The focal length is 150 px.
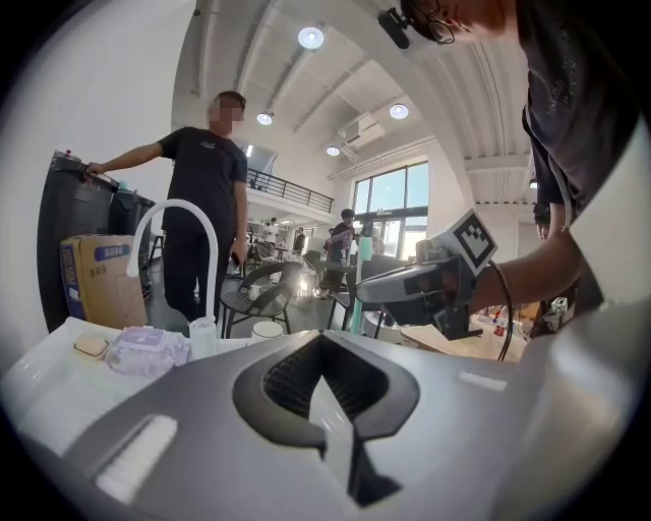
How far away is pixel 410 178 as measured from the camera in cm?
467.7

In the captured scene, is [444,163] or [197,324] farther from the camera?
[444,163]

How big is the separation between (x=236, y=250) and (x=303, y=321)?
1.224 metres

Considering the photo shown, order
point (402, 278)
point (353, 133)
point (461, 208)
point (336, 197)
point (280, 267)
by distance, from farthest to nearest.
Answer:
point (336, 197), point (353, 133), point (461, 208), point (280, 267), point (402, 278)

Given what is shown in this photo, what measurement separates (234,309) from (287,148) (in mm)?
6683

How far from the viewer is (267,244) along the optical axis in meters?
3.060

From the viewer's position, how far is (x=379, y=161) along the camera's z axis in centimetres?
515.5

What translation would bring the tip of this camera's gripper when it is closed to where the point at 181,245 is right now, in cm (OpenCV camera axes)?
(-66.5, -11.2, 45.4)

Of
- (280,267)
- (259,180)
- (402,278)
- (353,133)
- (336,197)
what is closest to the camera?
(402,278)

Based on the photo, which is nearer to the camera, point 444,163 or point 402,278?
point 402,278

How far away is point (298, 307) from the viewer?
2.078 meters

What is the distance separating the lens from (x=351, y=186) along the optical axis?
21.176 ft

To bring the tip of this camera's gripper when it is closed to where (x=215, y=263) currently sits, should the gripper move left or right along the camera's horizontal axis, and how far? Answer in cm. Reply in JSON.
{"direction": "left", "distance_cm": 21.6}

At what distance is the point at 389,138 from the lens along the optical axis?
4554 mm

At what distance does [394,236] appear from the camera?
16.707ft

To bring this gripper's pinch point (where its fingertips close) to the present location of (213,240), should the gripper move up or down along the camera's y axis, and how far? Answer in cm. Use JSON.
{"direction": "up", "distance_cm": 8.7}

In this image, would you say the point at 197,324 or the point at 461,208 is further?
the point at 461,208

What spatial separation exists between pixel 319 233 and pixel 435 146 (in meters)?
5.477

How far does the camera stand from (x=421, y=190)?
429.1cm

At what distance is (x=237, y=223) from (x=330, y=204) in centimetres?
682.7

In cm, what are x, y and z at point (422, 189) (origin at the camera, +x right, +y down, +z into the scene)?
(326.0, -224.6, 425.3)

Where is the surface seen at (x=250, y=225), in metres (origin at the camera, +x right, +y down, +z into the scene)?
(-2.713, -1.245, 5.407)

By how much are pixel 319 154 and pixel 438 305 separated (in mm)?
7561

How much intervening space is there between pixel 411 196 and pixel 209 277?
5.849 metres

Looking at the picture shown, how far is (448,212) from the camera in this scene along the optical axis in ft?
11.025

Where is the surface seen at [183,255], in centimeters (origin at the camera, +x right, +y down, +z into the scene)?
(-66.1, -1.2, 58.2)

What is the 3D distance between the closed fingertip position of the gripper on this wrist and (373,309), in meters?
1.094
